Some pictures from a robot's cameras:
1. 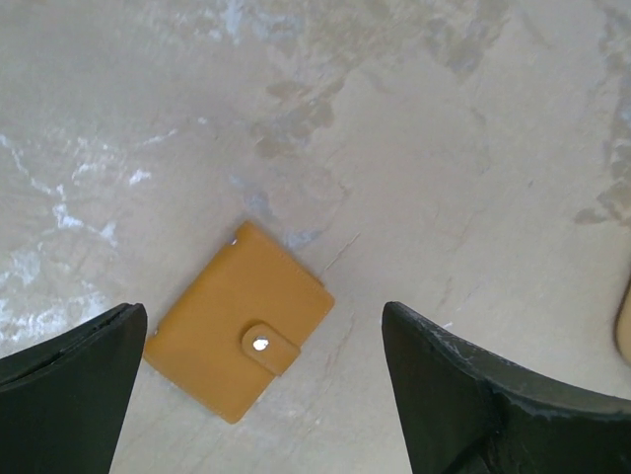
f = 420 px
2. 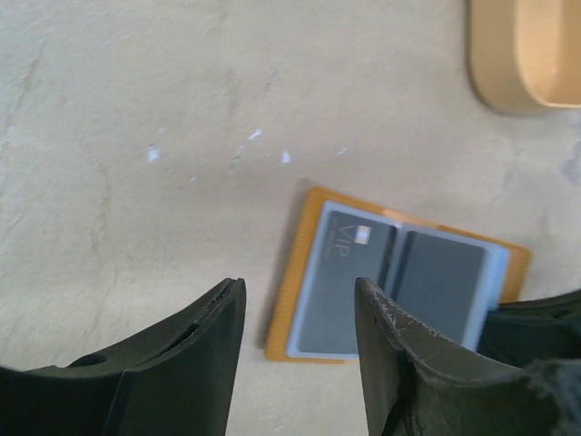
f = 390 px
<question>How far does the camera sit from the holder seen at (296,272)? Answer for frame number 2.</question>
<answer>Close to 22.8 centimetres.</answer>
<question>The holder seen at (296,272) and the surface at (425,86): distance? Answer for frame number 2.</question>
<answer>They're about 15.2 centimetres apart.</answer>
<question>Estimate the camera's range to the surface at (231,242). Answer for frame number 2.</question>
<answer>I'd say 21.9 centimetres.</answer>
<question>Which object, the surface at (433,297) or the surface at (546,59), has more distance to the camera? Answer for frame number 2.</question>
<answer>That's the surface at (546,59).</answer>
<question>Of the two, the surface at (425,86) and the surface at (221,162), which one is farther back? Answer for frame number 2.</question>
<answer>It's the surface at (425,86).</answer>
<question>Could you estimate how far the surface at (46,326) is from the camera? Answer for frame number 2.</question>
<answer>I'd say 19.0 centimetres.</answer>
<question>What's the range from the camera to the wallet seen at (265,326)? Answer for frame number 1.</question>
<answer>Depth: 26.0 centimetres.</answer>
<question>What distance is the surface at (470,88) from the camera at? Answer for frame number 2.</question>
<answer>Maybe 27.3 centimetres.</answer>
